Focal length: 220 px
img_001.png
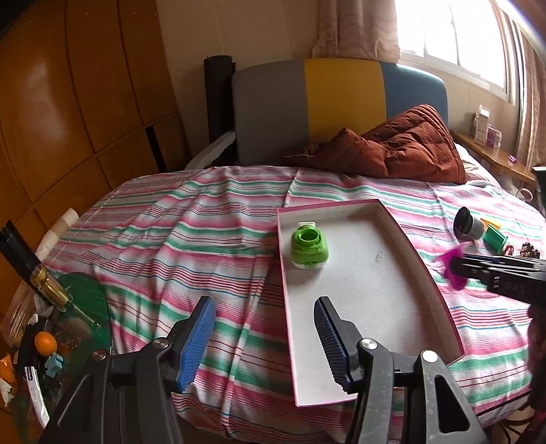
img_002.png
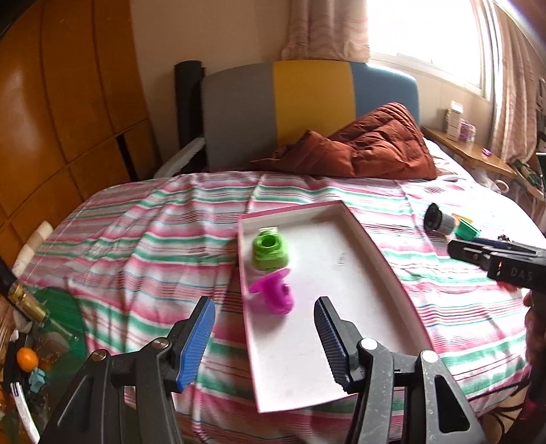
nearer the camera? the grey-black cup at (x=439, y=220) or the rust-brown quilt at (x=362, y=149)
the grey-black cup
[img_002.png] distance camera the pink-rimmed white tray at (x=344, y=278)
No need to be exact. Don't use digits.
two hundred seventy-nine millimetres
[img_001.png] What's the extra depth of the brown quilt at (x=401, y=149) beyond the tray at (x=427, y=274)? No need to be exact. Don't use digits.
two hundred sixty-four millimetres
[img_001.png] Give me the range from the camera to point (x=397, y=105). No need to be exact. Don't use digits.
eight hundred nine millimetres
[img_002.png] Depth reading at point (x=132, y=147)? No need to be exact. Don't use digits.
one thousand eighty-two millimetres
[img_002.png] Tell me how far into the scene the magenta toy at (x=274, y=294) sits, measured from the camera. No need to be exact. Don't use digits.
two hundred thirty-five millimetres
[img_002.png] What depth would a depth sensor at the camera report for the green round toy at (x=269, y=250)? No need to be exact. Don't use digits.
two hundred eighty millimetres
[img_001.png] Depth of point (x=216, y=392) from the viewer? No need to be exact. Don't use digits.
one hundred seventy-two millimetres
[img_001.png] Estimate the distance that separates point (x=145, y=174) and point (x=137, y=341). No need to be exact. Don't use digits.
one thousand seventy-two millimetres
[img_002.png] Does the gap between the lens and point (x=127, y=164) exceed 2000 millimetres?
no
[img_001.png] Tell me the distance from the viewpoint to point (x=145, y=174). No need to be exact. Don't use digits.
one thousand forty-eight millimetres
